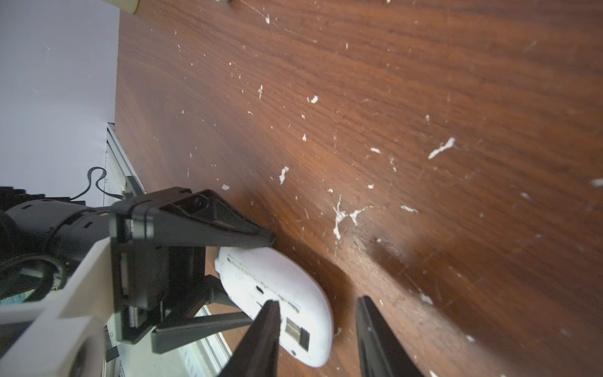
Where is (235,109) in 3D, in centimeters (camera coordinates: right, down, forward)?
(-6.8, -6.8, 19.1)

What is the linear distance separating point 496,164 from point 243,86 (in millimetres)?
180

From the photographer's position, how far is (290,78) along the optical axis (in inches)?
5.84

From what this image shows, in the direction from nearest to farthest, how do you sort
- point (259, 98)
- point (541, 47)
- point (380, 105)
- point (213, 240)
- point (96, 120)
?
point (541, 47) → point (380, 105) → point (213, 240) → point (259, 98) → point (96, 120)

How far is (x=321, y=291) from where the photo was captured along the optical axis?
127 mm

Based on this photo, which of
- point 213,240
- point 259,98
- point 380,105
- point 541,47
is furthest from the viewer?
point 259,98

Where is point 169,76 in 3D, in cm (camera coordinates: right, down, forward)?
(-18.6, -14.0, 27.9)

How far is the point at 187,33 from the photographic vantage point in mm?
242

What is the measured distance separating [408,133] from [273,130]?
3.84 inches

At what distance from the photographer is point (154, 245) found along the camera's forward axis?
0.14m

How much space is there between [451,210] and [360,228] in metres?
0.05

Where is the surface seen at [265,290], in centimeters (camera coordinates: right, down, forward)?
(-2.9, 6.1, 13.7)

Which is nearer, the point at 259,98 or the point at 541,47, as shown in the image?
the point at 541,47

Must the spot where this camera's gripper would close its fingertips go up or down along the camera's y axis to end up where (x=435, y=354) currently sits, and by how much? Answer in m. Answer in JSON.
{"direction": "down", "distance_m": 0.026}

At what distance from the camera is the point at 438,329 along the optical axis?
0.340 ft

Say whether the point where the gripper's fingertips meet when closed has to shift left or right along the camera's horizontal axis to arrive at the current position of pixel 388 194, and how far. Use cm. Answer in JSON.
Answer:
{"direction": "right", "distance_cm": 4.1}

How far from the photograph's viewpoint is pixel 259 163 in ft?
0.57

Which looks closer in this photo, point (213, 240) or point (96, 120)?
point (213, 240)

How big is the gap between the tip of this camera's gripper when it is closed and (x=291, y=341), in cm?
5.2

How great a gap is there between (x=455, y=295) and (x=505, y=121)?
7.3 centimetres

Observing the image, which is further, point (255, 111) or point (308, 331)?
point (255, 111)

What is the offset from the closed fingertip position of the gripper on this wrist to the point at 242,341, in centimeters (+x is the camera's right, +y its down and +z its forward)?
(-2.2, -0.5, -2.7)

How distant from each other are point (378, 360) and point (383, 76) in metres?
0.12

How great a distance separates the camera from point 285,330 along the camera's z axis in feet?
0.43

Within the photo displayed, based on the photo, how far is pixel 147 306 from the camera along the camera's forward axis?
0.15 meters

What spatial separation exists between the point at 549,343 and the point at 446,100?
9.9 centimetres

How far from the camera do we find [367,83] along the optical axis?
0.379 feet
